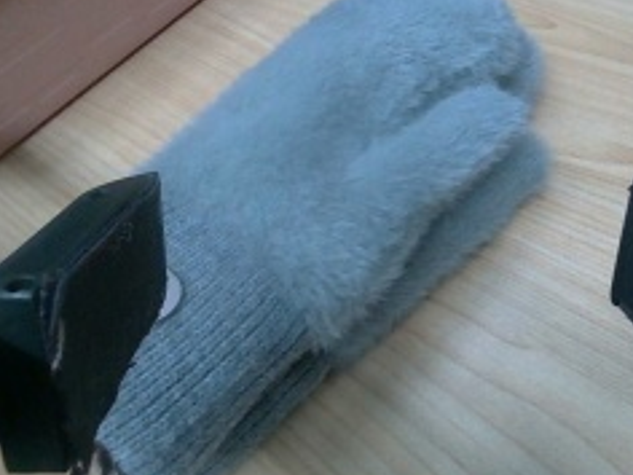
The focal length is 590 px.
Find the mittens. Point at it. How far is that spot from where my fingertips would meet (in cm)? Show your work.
Where the fingertips would meet: at (377, 216), depth ≈ 11.2 cm
Mittens: at (355, 194), depth ≈ 19.0 cm
Ahead = object depth − fingertip depth = 19.0 − 11.2 = 7.8 cm
Right of the fingertips ≈ -0.1 cm
Down from the fingertips ≈ -0.2 cm
Total distance = √(ahead² + right² + down²) = √(7.8² + (-0.1)² + (-0.2)²) = 7.8 cm
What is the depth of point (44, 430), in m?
0.067
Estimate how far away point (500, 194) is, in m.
0.211
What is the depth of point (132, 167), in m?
0.277
